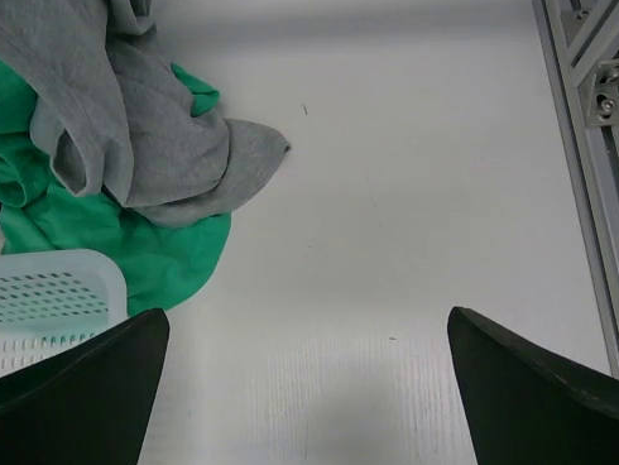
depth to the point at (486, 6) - 520 mm
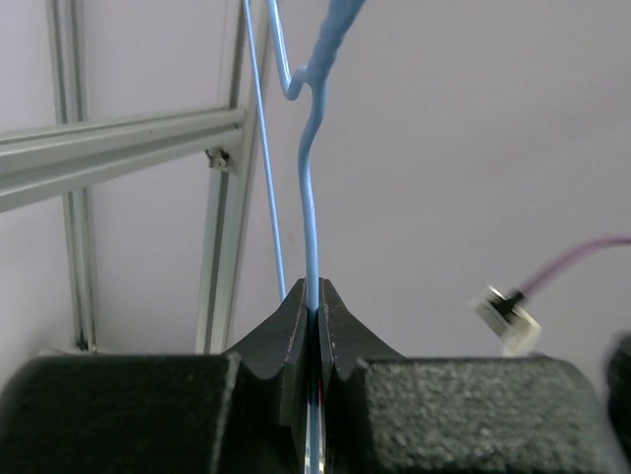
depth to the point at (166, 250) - 632 mm
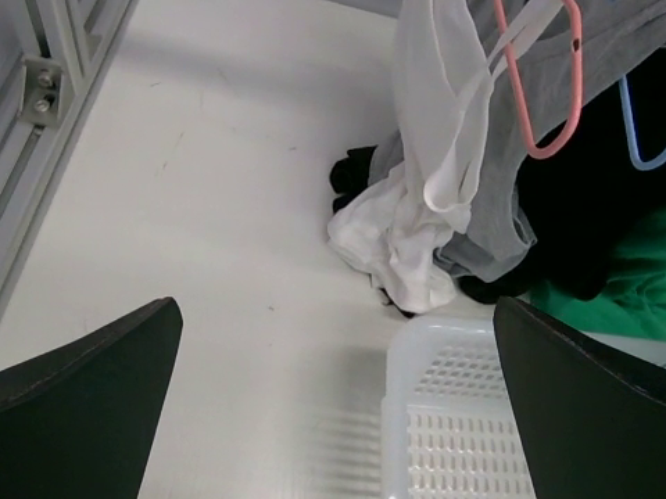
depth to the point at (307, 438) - 434 mm
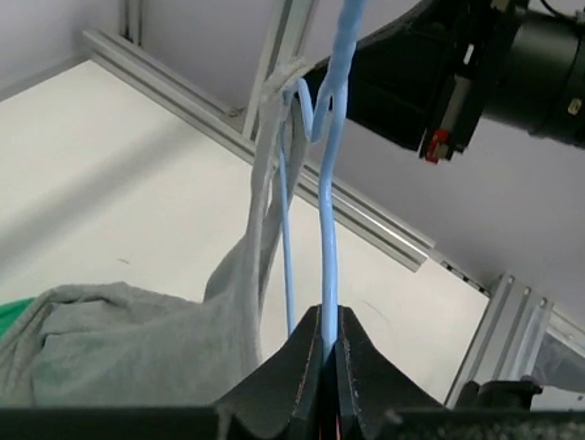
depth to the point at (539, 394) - 468 mm
